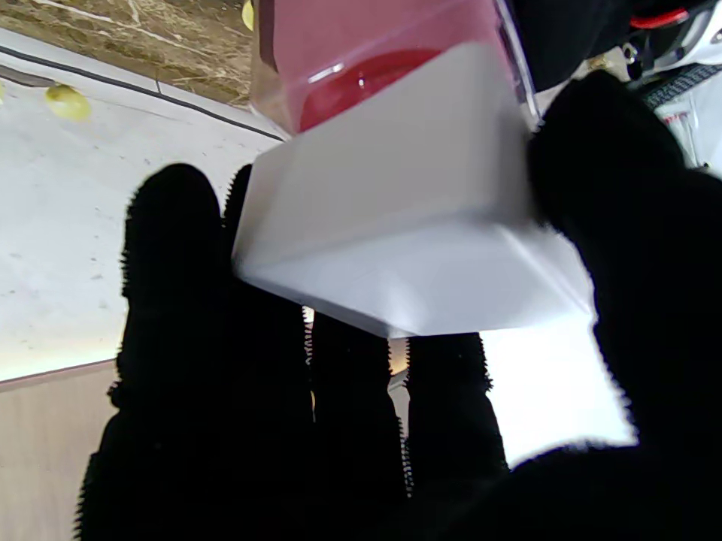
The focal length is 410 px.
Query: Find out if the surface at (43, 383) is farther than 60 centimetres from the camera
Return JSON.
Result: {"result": false}
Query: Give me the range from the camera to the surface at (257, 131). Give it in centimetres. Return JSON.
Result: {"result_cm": 64.5}
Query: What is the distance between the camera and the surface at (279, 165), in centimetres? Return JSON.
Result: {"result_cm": 10.0}
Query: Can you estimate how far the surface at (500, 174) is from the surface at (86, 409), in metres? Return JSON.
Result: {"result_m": 0.431}
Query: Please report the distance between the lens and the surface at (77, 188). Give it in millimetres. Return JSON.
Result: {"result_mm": 414}
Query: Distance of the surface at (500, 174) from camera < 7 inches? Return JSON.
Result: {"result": true}
